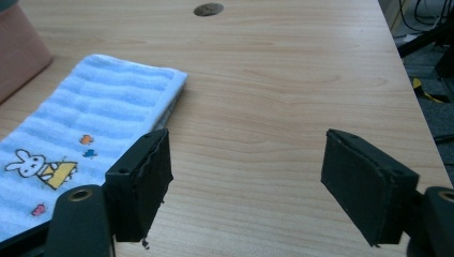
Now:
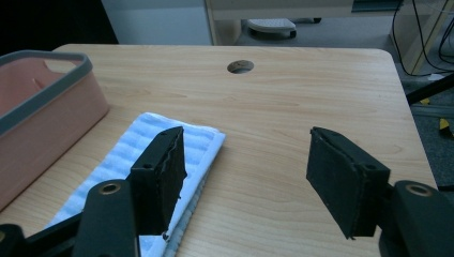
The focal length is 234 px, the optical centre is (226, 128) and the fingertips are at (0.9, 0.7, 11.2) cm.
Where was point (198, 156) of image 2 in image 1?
[154, 96]
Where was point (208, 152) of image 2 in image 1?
[166, 92]
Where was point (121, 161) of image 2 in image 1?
[60, 109]
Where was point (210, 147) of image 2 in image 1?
[169, 86]
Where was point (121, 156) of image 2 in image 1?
[60, 104]
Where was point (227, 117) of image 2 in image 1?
[192, 60]
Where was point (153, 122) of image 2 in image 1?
[101, 65]
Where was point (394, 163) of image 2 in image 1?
[379, 95]
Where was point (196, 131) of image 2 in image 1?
[152, 71]
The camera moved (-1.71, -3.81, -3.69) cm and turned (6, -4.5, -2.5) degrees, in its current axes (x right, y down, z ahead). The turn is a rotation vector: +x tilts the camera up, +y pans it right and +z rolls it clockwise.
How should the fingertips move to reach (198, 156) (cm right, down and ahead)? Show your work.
Match in image 1: (154, 96)
Lens distortion: small
With the camera's turn undone = (154, 96) rotated by (-6, 4.5, 2.5) degrees = (175, 118)
Disparity in y = 118 − 156 = -38 px
Pixels from centre = 118 − 128 = -10 px
Depth = (focal length × move down − pixels from centre × move ahead) / disparity = (234 × (-3.81) − (-10) × (-3.69)) / (-38) = (-891.54 − 36.9) / (-38) = -928.44 / (-38) = 24.4 cm
Right of the camera = (x − centre x) × depth / focal length = (198 − 226) × 24.4 / 234 = -2.9 cm
Down from the camera = (y − centre y) × depth / focal length = (156 − 128) × 24.4 / 234 = 2.9 cm
Offset = (right, down, depth) − fingertips = (-2.9, 2.9, 24.4) − (0.9, 0.7, 11.2) = (-3.8, 2.2, 13.2) cm
If I closed now, would that point be between the fingertips? no
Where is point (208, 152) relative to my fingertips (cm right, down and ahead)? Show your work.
Match in image 1: (166, 92)
Lens distortion: small
With the camera's turn undone = (166, 92) rotated by (-6, 4.5, 2.5) degrees = (187, 115)
Disparity in y = 115 − 152 = -37 px
Pixels from centre = 115 − 128 = -13 px
Depth = (focal length × move down − pixels from centre × move ahead) / disparity = (234 × (-3.81) − (-13) × (-3.69)) / (-37) = (-891.54 − 47.97) / (-37) = -939.51 / (-37) = 25.4 cm
Right of the camera = (x − centre x) × depth / focal length = (208 − 226) × 25.4 / 234 = -2.0 cm
Down from the camera = (y − centre y) × depth / focal length = (152 − 128) × 25.4 / 234 = 2.6 cm
Offset = (right, down, depth) − fingertips = (-2.0, 2.6, 25.4) − (0.9, 0.7, 11.2) = (-2.9, 1.9, 14.2) cm
If I closed now, would that point be between the fingertips? no
